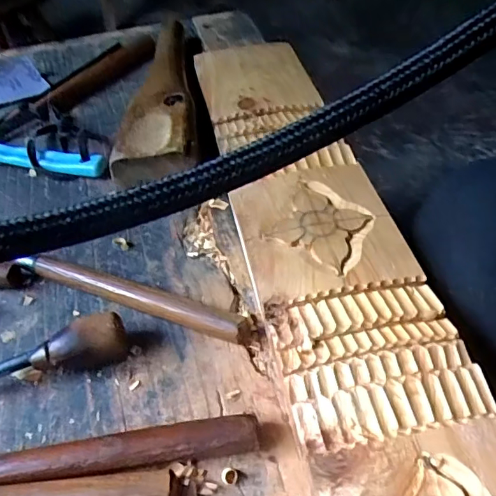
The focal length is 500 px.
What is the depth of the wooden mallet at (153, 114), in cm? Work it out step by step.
Endpoints: (168, 20), (182, 172)
Actual span ≈ 14.4 cm
Span in the image = √((182 - 168)² + (172 - 20)²) = 153 px
Depth = focal length × actual span / span in the image = 500 × 14.4 / 153 = 47.1 cm
